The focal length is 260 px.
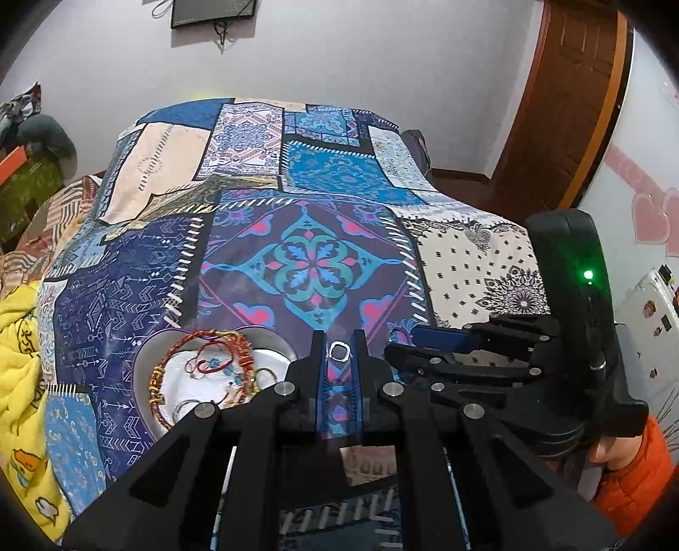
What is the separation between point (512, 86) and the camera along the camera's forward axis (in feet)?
4.206

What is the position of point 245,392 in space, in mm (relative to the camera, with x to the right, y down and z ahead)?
(-49, 62, 119)

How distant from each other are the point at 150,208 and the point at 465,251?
1.514ft

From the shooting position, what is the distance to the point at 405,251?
24.6 cm

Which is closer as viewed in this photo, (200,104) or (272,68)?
(200,104)

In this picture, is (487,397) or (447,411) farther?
(487,397)

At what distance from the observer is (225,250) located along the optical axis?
0.207 meters

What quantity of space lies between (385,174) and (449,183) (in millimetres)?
1517

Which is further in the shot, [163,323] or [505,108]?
[505,108]

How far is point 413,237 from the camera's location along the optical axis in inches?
10.32

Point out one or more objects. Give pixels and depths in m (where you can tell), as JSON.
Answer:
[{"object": "patterned bedspread", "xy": [314, 263], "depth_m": 0.218}, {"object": "yellow blanket", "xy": [17, 331]}, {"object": "wooden door", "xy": [565, 98]}, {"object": "small silver ring", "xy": [338, 351]}, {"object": "purple heart-shaped box", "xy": [147, 365], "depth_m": 0.111}]

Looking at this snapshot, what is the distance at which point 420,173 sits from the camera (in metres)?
0.609

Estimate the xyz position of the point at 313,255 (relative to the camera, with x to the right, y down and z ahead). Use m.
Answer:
(-0.023, -0.015, 0.221)

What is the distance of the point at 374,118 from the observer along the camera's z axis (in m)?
0.663

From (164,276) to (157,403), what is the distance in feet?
0.374

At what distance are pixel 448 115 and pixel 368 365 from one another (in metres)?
1.873

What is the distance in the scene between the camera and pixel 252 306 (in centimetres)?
18.7

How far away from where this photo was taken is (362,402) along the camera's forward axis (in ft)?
0.245
